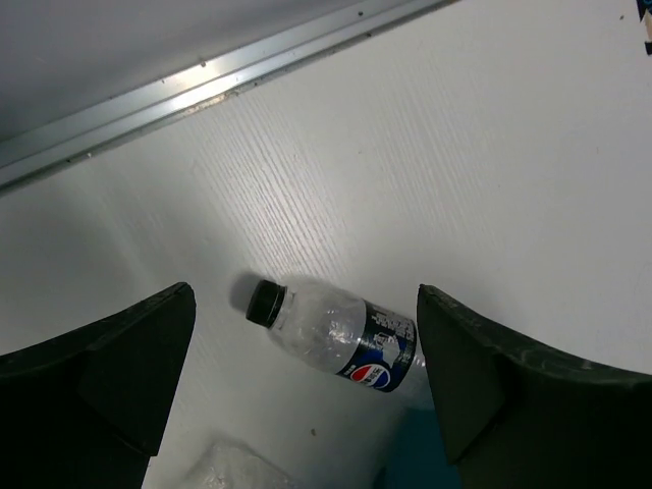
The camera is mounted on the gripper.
**Question:** How far is point (577, 286) from where the picture was taken?
**Answer:** The camera is 0.395 metres from point (577, 286).

**Question:** How far is point (500, 252) from where the picture was taken?
**Answer:** The camera is 0.357 metres from point (500, 252).

**Question:** How far is point (270, 311) from where the picture was taken?
**Answer:** The camera is 0.264 metres from point (270, 311).

**Question:** How far is point (535, 449) from where the picture was taken?
**Answer:** The camera is 0.067 metres from point (535, 449).

**Question:** How far is point (17, 252) from where the picture was taken?
**Answer:** The camera is 0.237 metres from point (17, 252).

**Question:** How far is point (520, 101) from where the picture was taken?
**Answer:** The camera is 0.345 metres from point (520, 101).

**Question:** Tell me how far into the scene point (524, 470) sits, measured from the camera.
**Answer:** The depth is 0.073 metres.

